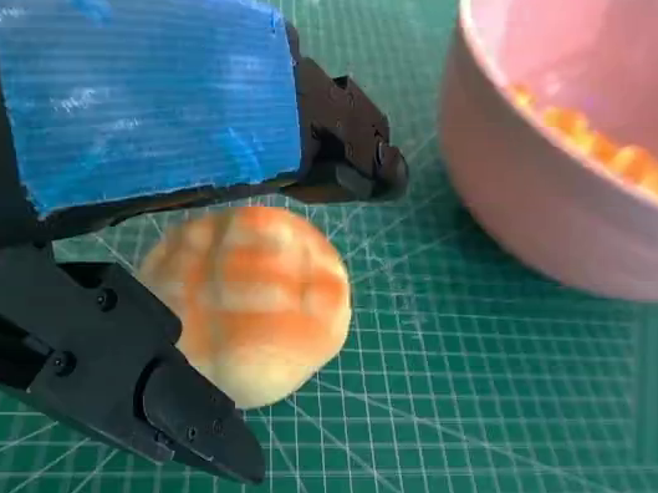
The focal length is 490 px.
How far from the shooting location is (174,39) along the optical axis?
0.063 m

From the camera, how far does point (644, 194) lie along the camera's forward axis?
0.154 meters

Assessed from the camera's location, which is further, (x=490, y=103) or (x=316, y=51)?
(x=316, y=51)

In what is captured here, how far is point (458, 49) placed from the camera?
0.194m

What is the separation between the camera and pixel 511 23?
275 millimetres

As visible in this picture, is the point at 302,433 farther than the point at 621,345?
No

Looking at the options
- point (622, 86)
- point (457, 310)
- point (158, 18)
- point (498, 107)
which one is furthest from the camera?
point (622, 86)

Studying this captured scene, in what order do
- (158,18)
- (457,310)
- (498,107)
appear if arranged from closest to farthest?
(158,18) → (498,107) → (457,310)

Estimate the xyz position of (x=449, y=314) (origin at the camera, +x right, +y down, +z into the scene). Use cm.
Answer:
(5.6, 3.2, 22.9)

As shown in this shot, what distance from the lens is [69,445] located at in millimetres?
157

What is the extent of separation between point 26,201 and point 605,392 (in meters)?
0.245

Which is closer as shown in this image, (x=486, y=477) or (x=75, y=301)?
(x=75, y=301)

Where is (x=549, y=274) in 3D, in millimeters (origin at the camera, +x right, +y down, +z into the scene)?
(98, 12, 221)

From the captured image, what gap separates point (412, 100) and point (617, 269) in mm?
182

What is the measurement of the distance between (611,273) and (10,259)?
0.195 meters

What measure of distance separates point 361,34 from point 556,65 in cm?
13.6

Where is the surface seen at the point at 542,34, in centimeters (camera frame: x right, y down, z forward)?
(12.4, -12.3, 28.8)

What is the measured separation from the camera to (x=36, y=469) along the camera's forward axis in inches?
5.92

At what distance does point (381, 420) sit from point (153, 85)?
0.532ft

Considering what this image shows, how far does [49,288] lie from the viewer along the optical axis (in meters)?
0.069

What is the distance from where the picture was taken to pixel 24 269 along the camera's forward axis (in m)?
0.066

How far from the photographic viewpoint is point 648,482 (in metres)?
0.204
